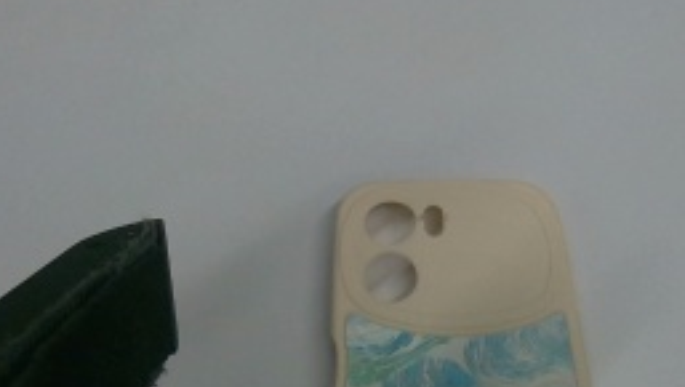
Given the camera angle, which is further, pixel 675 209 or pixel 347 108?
pixel 347 108

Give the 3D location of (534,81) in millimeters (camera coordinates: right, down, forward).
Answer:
(87, -50, 253)

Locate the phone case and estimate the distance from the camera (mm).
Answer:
(457, 350), 186 mm

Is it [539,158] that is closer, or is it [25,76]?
[539,158]

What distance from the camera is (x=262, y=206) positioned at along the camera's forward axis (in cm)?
23.0

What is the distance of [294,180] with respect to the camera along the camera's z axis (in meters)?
0.235

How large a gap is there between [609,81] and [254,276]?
0.176 metres

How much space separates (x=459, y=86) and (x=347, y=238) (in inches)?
3.60

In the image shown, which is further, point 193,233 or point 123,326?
point 193,233

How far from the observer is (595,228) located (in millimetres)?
214

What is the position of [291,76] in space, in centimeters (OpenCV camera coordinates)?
(-2.2, -5.2, 26.3)

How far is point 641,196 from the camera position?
8.65 inches

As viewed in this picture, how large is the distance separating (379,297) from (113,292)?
136 mm

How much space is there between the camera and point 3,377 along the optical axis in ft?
0.192

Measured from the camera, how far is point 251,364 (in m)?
0.199

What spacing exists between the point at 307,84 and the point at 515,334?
14.0 cm

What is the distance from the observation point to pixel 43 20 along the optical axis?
29.0cm

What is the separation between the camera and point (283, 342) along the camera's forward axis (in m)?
0.202
